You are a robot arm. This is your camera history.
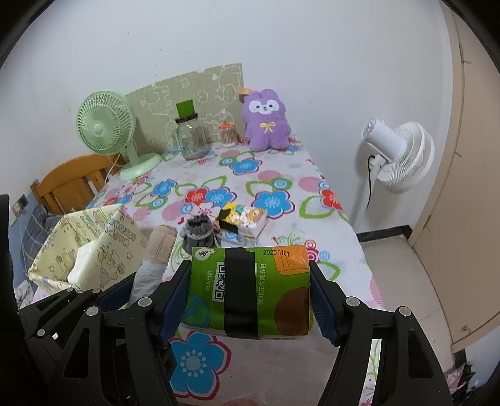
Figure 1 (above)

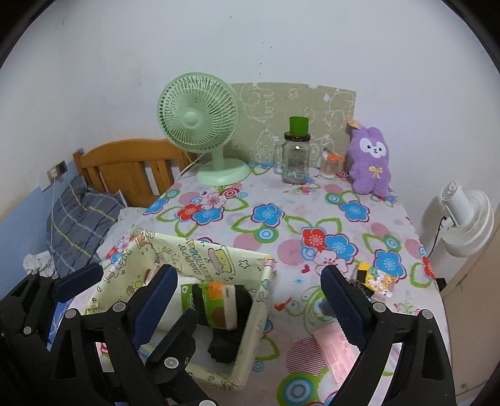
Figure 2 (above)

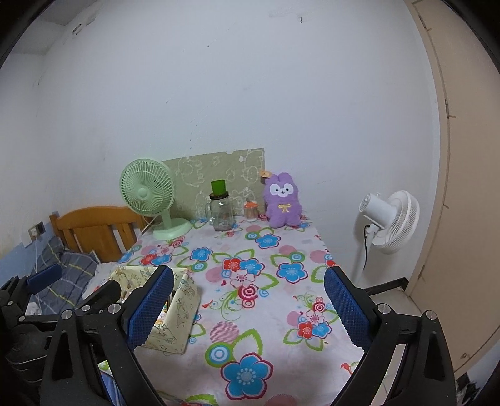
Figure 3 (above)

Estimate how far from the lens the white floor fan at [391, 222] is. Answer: 63.6 cm
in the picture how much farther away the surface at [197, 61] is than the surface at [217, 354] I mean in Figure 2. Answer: 30.5 cm
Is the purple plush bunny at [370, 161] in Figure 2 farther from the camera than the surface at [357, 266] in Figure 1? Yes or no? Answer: yes
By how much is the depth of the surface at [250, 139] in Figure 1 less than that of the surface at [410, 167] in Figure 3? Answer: 18.9 cm
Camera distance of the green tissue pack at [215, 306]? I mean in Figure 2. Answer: 19.1 cm
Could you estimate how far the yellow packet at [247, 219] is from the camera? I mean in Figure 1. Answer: 29.6 cm
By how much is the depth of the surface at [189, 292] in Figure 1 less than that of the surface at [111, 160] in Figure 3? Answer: 65.0 cm
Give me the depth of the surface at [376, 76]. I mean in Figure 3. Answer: 57.8 cm
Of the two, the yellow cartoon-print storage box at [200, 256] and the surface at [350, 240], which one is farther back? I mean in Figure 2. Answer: the surface at [350, 240]
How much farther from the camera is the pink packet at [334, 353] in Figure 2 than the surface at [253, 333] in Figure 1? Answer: 9.8 cm
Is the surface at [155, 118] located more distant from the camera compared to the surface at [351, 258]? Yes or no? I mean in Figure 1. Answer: yes
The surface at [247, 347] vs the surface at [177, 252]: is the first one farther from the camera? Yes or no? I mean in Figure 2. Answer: no
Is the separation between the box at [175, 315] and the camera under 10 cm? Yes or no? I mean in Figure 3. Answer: no
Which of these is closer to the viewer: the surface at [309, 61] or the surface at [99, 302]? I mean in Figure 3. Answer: the surface at [99, 302]
